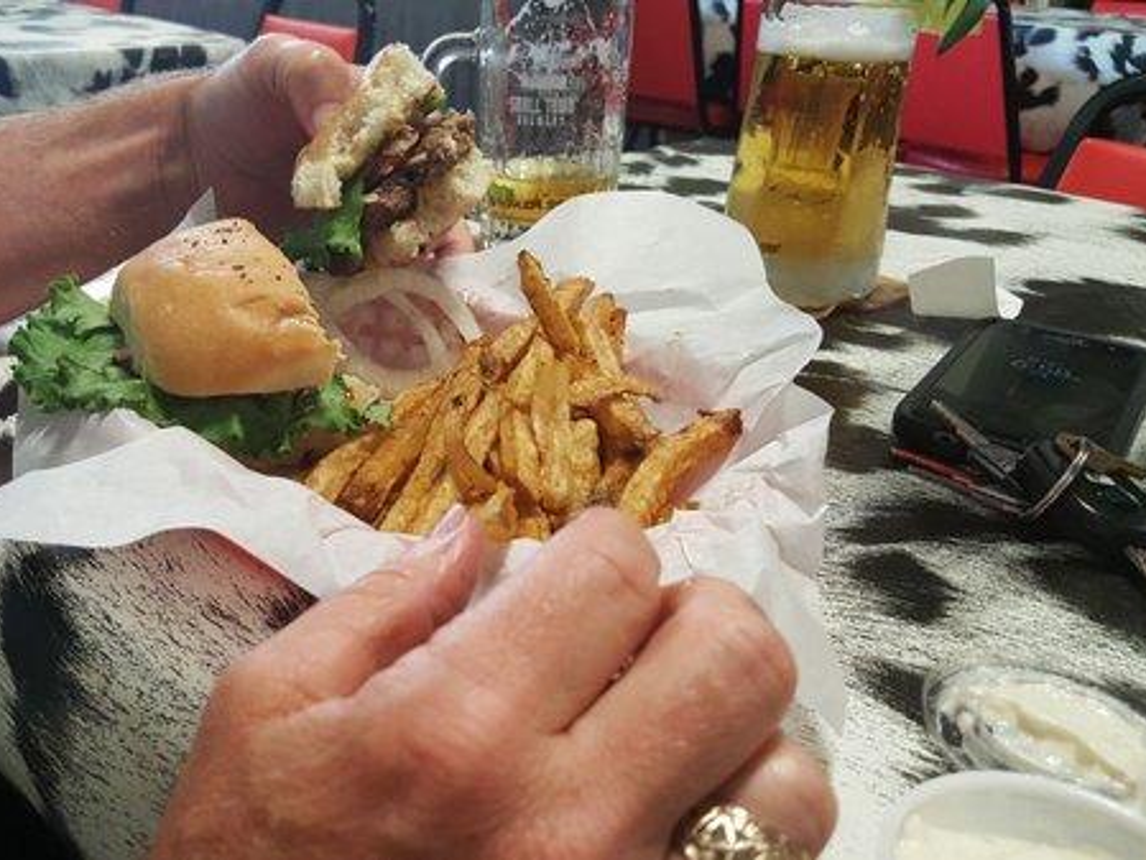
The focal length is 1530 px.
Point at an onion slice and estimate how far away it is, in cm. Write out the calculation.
Pixel: (407, 307)
Edges: (310, 292), (481, 335)
Size in the image = √((481 − 310)² + (335 − 292)²) = 176 px
True size ≈ 7.1 cm
Distance from the camera = focal length × true size ÷ size in the image = 1530 × 7.1 ÷ 176 = 61.7 cm
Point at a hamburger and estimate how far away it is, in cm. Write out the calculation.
Pixel: (200, 348)
Edges: (26, 317), (366, 386)
Size in the image = √((366 − 26)² + (386 − 317)²) = 347 px
True size ≈ 12.0 cm
Distance from the camera = focal length × true size ÷ size in the image = 1530 × 12.0 ÷ 347 = 52.9 cm
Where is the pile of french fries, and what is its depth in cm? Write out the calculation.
Pixel: (527, 430)
Edges: (307, 475), (736, 414)
Size in the image = √((736 − 307)² + (475 − 414)²) = 433 px
True size ≈ 14.9 cm
Distance from the camera = focal length × true size ÷ size in the image = 1530 × 14.9 ÷ 433 = 52.6 cm
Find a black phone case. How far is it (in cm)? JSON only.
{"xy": [953, 450], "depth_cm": 55.7}
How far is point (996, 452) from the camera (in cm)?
54.5
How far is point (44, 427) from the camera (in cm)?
52.4
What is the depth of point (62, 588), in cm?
45.6
